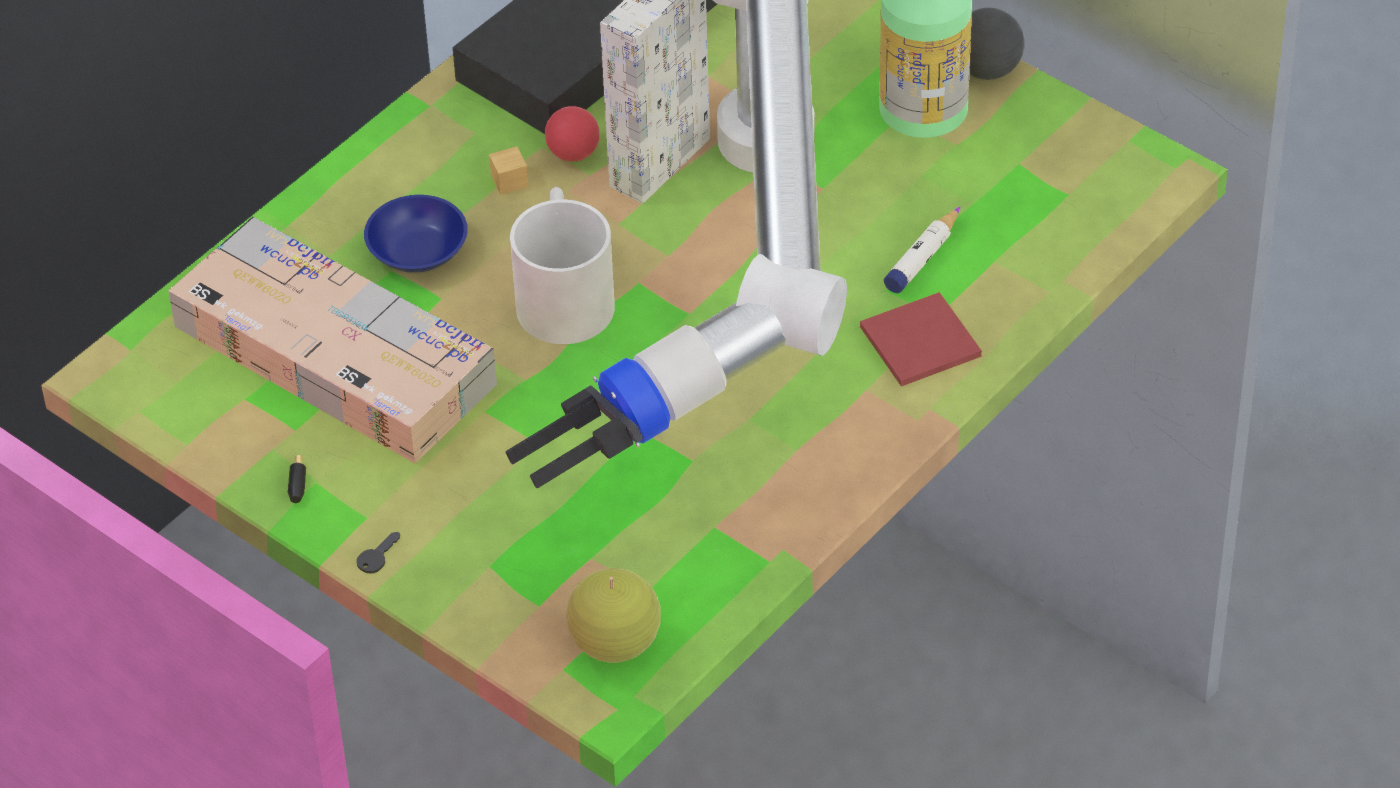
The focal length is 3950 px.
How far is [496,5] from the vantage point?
167.98 inches

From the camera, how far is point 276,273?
2.953m

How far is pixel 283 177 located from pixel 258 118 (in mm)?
93

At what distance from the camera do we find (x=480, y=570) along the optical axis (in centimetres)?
280.9

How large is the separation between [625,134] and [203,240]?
0.722 metres

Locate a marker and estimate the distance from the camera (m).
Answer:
[920,253], 2.986 m

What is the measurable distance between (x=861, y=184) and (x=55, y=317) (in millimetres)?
817

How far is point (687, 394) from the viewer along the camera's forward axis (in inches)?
108.34

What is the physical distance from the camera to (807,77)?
2847 millimetres

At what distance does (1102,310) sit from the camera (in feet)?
9.839

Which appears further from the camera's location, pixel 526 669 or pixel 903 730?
pixel 903 730

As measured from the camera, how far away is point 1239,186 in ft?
10.294

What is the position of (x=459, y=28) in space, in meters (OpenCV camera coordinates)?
(-0.258, -0.392, 4.244)

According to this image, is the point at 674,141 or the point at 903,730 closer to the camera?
the point at 674,141

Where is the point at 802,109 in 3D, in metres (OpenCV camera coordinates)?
(0.073, -0.204, 2.830)

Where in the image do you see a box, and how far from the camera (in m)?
[654,91], 2.983 m

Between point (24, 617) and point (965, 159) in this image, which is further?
point (965, 159)

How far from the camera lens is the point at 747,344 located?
2763 millimetres

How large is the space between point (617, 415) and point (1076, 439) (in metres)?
0.844
